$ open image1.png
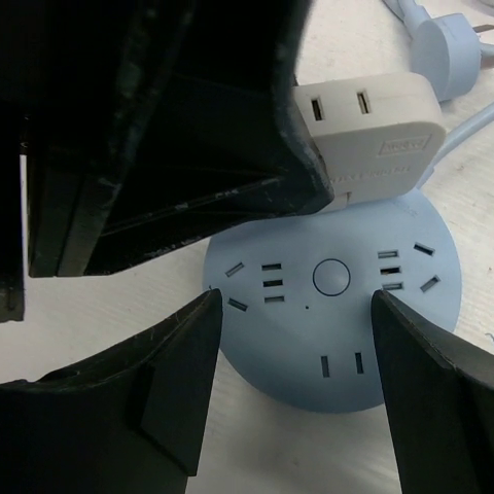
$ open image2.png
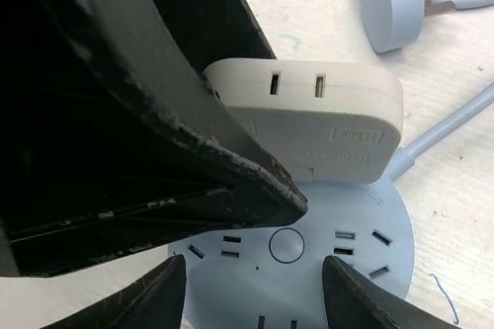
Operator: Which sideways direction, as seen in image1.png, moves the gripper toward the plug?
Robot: Right.
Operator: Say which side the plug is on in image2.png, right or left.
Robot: Right.
